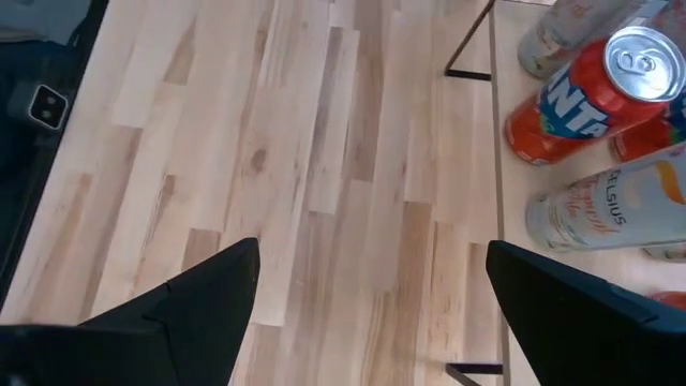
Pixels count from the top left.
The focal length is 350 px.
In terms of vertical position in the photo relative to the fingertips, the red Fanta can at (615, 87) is further up.
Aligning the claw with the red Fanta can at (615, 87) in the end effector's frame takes 158 mm to the right and 42 mm up.
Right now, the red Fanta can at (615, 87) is 209 mm from the gripper tips.
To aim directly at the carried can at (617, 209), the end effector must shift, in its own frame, down.
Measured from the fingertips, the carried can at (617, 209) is 194 mm away.
